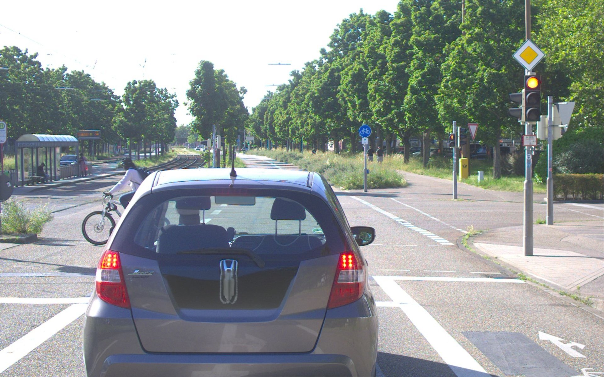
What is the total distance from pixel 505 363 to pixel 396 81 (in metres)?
67.5

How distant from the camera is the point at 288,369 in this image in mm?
5665

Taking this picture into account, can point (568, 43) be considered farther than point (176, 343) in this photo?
Yes

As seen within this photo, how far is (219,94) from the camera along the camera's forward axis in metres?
56.3

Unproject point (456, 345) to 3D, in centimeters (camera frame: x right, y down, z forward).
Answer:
(138, 142, 954)

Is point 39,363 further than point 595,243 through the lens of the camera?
No

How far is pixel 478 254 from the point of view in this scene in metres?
20.0

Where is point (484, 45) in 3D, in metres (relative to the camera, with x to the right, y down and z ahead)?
(9.25, -6.95, 54.11)

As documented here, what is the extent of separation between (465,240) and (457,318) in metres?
12.1

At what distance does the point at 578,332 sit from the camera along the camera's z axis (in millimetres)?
10525

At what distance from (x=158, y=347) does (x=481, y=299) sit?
7.91 meters

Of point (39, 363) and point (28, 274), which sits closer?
point (39, 363)

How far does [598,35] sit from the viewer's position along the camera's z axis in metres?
54.0

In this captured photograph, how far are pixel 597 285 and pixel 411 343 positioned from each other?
5.82 metres

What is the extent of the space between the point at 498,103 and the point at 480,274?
3853 centimetres

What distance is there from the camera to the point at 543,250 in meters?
19.2

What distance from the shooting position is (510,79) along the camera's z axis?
51.7 metres

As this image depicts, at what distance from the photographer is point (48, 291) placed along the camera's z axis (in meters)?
13.4

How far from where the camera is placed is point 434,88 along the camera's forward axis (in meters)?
65.7

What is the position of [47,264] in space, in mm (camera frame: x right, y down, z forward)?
(-3985, 1245, 16980)

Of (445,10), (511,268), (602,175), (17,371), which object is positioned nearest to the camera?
(17,371)

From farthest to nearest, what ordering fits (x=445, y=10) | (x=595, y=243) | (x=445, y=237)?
(x=445, y=10) > (x=445, y=237) > (x=595, y=243)

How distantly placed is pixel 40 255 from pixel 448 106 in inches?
1516
